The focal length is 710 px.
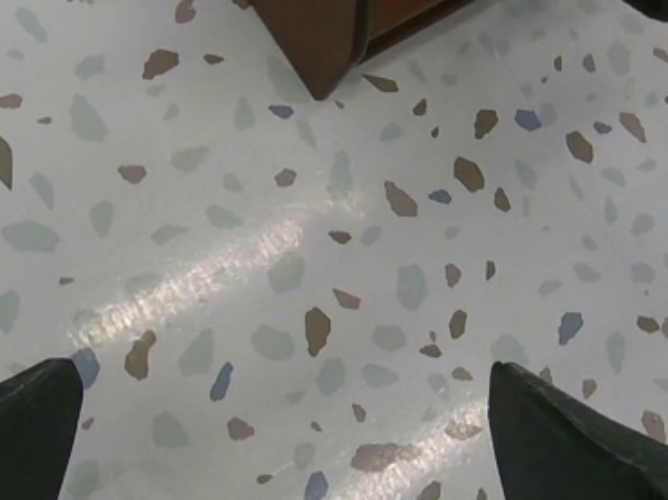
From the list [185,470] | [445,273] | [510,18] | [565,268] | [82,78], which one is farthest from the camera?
[510,18]

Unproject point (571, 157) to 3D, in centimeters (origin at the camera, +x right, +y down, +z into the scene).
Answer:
(12.3, -4.8, 36.9)

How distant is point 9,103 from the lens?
0.919 ft

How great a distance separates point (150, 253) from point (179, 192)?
0.096 ft

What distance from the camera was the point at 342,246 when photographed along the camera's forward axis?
1.030 ft

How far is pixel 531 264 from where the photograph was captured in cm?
34.5

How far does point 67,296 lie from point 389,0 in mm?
178

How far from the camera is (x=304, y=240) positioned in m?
0.31

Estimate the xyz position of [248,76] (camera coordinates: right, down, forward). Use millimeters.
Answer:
(-39, -78, 318)

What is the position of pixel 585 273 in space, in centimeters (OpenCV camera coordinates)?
(12.6, 1.2, 35.4)

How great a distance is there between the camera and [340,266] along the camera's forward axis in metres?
0.31

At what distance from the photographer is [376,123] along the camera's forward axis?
33.5cm

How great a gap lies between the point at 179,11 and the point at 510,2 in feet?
0.58

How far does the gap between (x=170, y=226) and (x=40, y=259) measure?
5.2 cm

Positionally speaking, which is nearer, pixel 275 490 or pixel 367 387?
pixel 275 490

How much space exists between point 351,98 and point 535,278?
12.4 centimetres

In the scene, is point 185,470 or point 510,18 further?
point 510,18

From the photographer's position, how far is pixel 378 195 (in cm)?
32.6

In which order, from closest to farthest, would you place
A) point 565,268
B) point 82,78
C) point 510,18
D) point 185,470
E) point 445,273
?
point 185,470 < point 82,78 < point 445,273 < point 565,268 < point 510,18

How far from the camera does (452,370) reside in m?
0.32

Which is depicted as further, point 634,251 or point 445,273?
point 634,251

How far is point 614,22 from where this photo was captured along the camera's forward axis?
40.3 centimetres

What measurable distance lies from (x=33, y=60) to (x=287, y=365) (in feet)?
0.54
